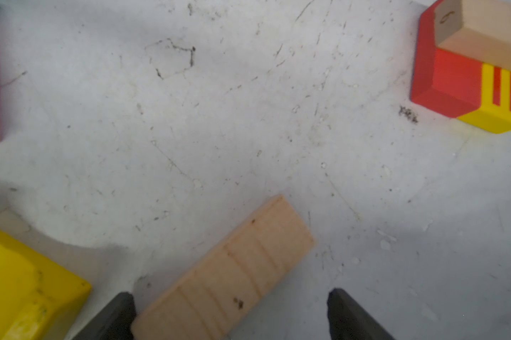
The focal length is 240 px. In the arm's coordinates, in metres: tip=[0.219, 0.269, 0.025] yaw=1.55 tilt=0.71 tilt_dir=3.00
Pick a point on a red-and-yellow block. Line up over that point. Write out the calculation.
Red-and-yellow block: at (446, 81)
Spot straight below the gripper: (226, 302)
Offset right in the image: about 0.118 m
Offset up in the image: about 0.097 m
Image right, in the arm's axes = (cos(yaw), sin(yaw)) = (cos(1.55), sin(1.55)) = (0.021, 1.000)
Image up, in the arm's axes = (-sin(yaw), cos(yaw)) = (-1.000, 0.021)
Move = offset right * image right + offset up * image up = 0.118 * (0.021, 1.000) + 0.097 * (-1.000, 0.021) = (-0.095, 0.120) m
Target = tip + move = (0.219, 0.269) + (-0.095, 0.120) = (0.124, 0.389) m
Length of the move = sqrt((-0.095)^2 + 0.120^2) = 0.153 m
Lined up already (within 0.02 m)? 0.153 >= 0.02, so no
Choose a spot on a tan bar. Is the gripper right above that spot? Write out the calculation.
Tan bar: at (505, 33)
Spot straight below the gripper: (226, 302)
Offset right in the image: about 0.139 m
Offset up in the image: about 0.114 m
Image right, in the arm's axes = (cos(yaw), sin(yaw)) = (cos(1.55), sin(1.55)) = (0.021, 1.000)
Image up, in the arm's axes = (-sin(yaw), cos(yaw)) = (-1.000, 0.021)
Move = offset right * image right + offset up * image up = 0.139 * (0.021, 1.000) + 0.114 * (-1.000, 0.021) = (-0.111, 0.141) m
Target = tip + move = (0.219, 0.269) + (-0.111, 0.141) = (0.108, 0.410) m
Length of the move = sqrt((-0.111)^2 + 0.141^2) = 0.179 m
Lined up (within 0.02 m)? 0.179 >= 0.02, so no
